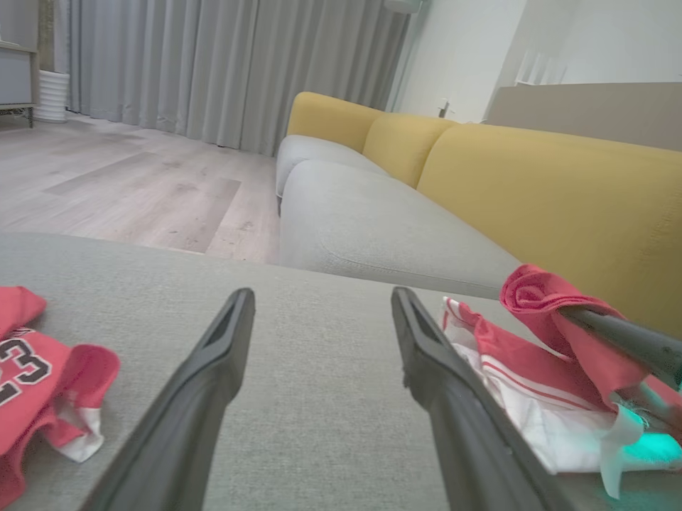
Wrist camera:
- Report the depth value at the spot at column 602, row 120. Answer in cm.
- ~117.0 cm.
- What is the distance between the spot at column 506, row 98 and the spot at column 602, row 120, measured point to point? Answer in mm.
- ~624 mm.
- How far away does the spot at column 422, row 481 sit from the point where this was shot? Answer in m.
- ~0.196 m.
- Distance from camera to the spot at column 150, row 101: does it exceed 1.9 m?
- Yes.
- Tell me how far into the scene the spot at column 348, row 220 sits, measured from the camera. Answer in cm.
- ~76.4 cm.
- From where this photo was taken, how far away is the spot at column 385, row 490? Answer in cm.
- ~18.5 cm.
